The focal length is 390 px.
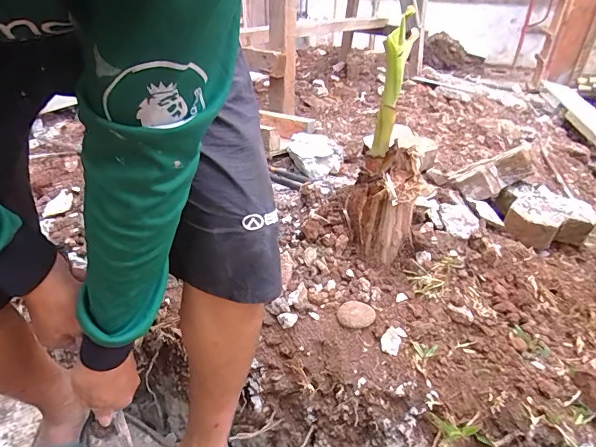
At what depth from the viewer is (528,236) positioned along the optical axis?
0.823 meters

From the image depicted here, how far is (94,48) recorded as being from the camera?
231 millimetres

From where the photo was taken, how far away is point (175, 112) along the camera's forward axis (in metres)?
0.268

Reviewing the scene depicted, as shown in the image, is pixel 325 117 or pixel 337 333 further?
pixel 325 117

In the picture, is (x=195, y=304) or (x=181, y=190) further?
(x=195, y=304)

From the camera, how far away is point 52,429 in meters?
0.637

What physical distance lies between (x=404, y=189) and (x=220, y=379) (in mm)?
429

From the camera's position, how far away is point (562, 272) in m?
0.760

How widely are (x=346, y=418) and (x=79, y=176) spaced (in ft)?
2.615

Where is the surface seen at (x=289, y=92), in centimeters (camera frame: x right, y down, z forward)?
(-2.6, -39.7, 118.8)

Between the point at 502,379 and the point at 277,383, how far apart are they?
35.3cm

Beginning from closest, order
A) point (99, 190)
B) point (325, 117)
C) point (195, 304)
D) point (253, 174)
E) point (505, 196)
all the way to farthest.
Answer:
1. point (99, 190)
2. point (253, 174)
3. point (195, 304)
4. point (505, 196)
5. point (325, 117)

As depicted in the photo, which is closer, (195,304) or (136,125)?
(136,125)

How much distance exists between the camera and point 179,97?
0.853ft

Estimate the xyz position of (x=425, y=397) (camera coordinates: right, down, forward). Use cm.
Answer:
(19.3, 26.5, 60.0)

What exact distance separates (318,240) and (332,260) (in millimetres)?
46

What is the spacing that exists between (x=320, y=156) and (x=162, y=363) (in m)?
0.579

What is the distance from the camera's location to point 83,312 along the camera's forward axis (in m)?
0.391

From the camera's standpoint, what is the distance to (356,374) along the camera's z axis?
61.7cm

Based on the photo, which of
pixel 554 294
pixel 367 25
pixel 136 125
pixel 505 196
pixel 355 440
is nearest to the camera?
pixel 136 125

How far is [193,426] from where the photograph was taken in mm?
577

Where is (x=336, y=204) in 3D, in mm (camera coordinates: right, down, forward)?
(77, -37, 788)

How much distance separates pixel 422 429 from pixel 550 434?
17.2 cm
